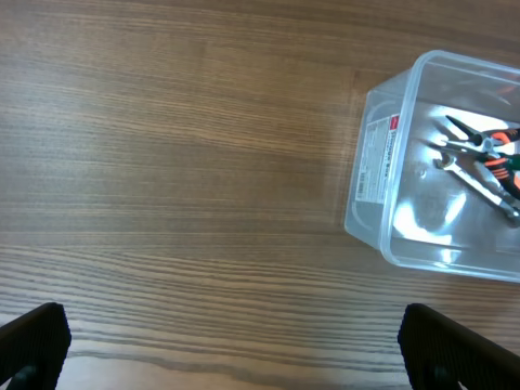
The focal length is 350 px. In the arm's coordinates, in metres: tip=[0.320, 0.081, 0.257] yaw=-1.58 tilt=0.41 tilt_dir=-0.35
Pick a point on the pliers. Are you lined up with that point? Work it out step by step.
Pliers: pixel (502, 163)
Spot straight below the gripper: (196, 210)
Gap right in the image ≈ 0.349 m
Gap up in the image ≈ 0.054 m
Image right, in the arm's axes = (cos(yaw), sin(yaw)) = (cos(-1.58), sin(-1.58)) = (-0.009, -1.000)
Image up, in the arm's axes = (-sin(yaw), cos(yaw)) = (1.000, -0.009)
Move = gap right * image right + gap up * image up = 0.349 * (-0.009, -1.000) + 0.054 * (1.000, -0.009) = (0.051, -0.349) m
Goal = tip + move = (0.320, 0.081) + (0.051, -0.349) = (0.371, -0.268) m
Length of the move = sqrt(0.051^2 + (-0.349)^2) = 0.353 m
Lined up (within 0.02 m)? 0.353 >= 0.02, so no
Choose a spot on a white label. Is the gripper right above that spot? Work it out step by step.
White label: pixel (381, 129)
Spot straight below the gripper: (196, 210)
Gap right in the image ≈ 0.176 m
Gap up in the image ≈ 0.084 m
Image right, in the arm's axes = (cos(yaw), sin(yaw)) = (cos(-1.58), sin(-1.58)) = (-0.009, -1.000)
Image up, in the arm's axes = (-sin(yaw), cos(yaw)) = (1.000, -0.009)
Move = gap right * image right + gap up * image up = 0.176 * (-0.009, -1.000) + 0.084 * (1.000, -0.009) = (0.082, -0.177) m
Goal = tip + move = (0.320, 0.081) + (0.082, -0.177) = (0.402, -0.096) m
Length of the move = sqrt(0.082^2 + (-0.177)^2) = 0.195 m
Lined up (within 0.02 m)? 0.195 >= 0.02, so no
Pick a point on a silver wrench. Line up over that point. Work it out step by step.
Silver wrench: pixel (444, 163)
Spot straight below the gripper: (196, 210)
Gap right in the image ≈ 0.287 m
Gap up in the image ≈ 0.054 m
Image right, in the arm's axes = (cos(yaw), sin(yaw)) = (cos(-1.58), sin(-1.58)) = (-0.009, -1.000)
Image up, in the arm's axes = (-sin(yaw), cos(yaw)) = (1.000, -0.009)
Move = gap right * image right + gap up * image up = 0.287 * (-0.009, -1.000) + 0.054 * (1.000, -0.009) = (0.051, -0.287) m
Goal = tip + move = (0.320, 0.081) + (0.051, -0.287) = (0.371, -0.206) m
Length of the move = sqrt(0.051^2 + (-0.287)^2) = 0.291 m
Already lined up (within 0.02 m)? 0.291 >= 0.02, so no
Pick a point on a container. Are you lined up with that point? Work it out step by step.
Container: pixel (417, 216)
Spot straight below the gripper: (196, 210)
Gap right in the image ≈ 0.255 m
Gap up in the image ≈ -0.008 m
Image right, in the arm's axes = (cos(yaw), sin(yaw)) = (cos(-1.58), sin(-1.58)) = (-0.009, -1.000)
Image up, in the arm's axes = (-sin(yaw), cos(yaw)) = (1.000, -0.009)
Move = gap right * image right + gap up * image up = 0.255 * (-0.009, -1.000) + (-0.008) * (1.000, -0.009) = (-0.010, -0.255) m
Goal = tip + move = (0.320, 0.081) + (-0.010, -0.255) = (0.310, -0.174) m
Length of the move = sqrt((-0.010)^2 + (-0.255)^2) = 0.255 m
Lined up (within 0.02 m)? 0.255 >= 0.02, so no
